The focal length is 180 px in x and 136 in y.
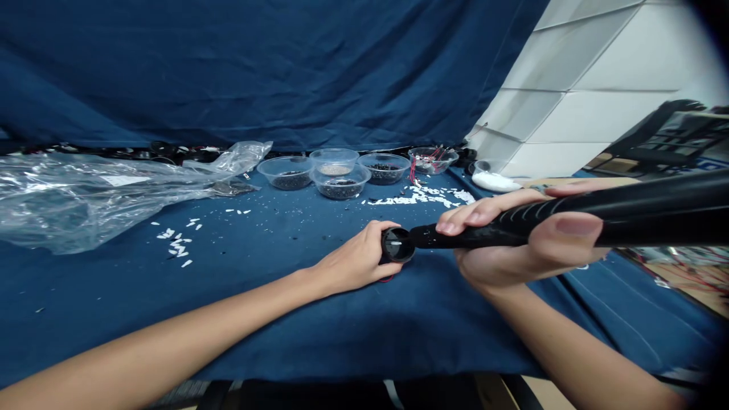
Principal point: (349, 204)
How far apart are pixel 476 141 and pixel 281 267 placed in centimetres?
72.4

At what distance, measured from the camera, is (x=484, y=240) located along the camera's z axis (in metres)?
0.14

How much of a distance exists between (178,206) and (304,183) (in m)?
0.28

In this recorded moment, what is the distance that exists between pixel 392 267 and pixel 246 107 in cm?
61.0

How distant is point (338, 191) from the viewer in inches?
17.00

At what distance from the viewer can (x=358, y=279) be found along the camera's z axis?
8.35 inches

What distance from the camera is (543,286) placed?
0.813ft

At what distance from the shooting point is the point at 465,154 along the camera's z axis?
1.932 feet

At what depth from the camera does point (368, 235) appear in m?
0.23

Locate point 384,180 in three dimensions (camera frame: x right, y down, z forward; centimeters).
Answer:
(9.0, -8.2, 46.5)

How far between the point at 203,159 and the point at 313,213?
41.0 cm

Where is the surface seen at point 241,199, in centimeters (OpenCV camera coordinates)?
(-25.2, -1.5, 41.4)

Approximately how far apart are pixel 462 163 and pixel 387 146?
0.24 metres

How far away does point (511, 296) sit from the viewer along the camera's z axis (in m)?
0.15

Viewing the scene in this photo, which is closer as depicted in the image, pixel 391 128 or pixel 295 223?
pixel 295 223

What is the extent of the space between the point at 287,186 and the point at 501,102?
63.8cm

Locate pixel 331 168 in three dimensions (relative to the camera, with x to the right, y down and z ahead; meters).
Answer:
(-0.059, -0.146, 0.552)

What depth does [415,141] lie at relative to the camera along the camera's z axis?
0.57 metres

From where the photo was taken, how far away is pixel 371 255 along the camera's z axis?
214mm
